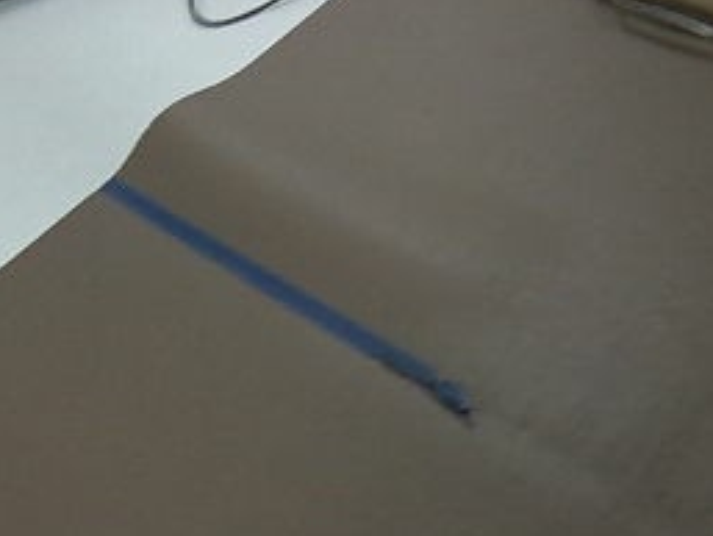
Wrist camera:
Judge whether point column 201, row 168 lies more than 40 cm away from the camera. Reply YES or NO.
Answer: YES
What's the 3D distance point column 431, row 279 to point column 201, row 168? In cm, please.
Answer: About 15.7 cm, straight-line.
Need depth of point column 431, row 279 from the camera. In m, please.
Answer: About 0.549 m.
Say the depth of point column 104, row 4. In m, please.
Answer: That's 1.012 m.
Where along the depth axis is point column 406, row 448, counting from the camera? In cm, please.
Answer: It's about 49.0 cm away.
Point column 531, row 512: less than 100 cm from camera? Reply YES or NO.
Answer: YES
